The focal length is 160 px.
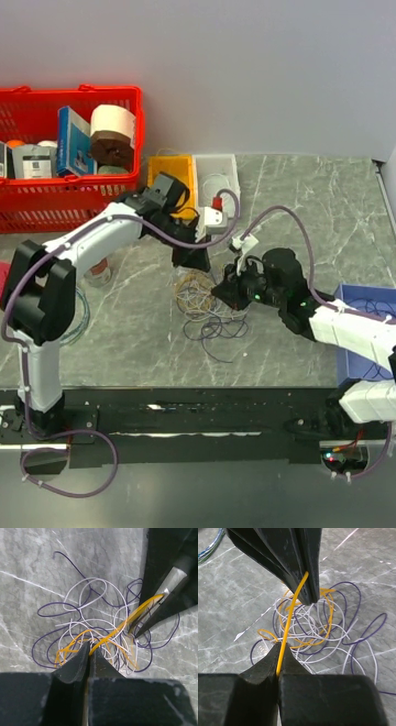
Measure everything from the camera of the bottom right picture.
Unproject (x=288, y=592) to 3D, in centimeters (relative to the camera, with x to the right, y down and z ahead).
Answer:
(-1.4, -5.7, 27.2)

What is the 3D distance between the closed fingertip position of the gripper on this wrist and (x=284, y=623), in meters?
0.116

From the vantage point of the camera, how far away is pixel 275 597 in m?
0.276

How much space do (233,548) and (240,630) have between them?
0.179 metres

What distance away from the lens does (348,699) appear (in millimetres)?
31

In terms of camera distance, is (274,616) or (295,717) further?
(274,616)

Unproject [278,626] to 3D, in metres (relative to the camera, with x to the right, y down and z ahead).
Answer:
(-0.031, 0.000, 0.263)

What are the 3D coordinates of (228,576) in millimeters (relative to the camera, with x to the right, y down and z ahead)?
(-135, -100, 311)

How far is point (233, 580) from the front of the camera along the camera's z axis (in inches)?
12.05

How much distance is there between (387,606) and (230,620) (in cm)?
25.4

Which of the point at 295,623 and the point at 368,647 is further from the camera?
the point at 295,623

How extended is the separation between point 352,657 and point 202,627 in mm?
270

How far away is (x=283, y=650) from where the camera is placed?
0.115 meters

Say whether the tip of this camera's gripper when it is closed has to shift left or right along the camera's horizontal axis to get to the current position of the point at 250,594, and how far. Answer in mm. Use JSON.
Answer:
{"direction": "left", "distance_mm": 70}

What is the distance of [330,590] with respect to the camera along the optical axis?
0.834ft

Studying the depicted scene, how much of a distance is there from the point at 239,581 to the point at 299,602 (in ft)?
0.432

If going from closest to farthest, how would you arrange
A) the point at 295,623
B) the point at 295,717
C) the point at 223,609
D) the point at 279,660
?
1. the point at 295,717
2. the point at 279,660
3. the point at 295,623
4. the point at 223,609

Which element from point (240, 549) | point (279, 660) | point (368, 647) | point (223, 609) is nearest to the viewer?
point (279, 660)

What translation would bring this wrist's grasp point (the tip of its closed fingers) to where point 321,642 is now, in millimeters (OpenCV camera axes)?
(51, 5, 92)

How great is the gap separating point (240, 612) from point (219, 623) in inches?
1.83

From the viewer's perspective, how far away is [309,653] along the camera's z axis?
23.9 centimetres

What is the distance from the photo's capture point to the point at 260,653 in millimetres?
259

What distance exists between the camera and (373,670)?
218 mm

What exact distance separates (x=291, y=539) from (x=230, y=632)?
0.771 ft

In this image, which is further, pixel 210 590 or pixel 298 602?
pixel 210 590

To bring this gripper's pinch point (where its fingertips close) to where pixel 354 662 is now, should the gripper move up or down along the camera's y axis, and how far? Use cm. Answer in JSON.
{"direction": "down", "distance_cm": 3.0}

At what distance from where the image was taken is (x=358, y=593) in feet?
0.805
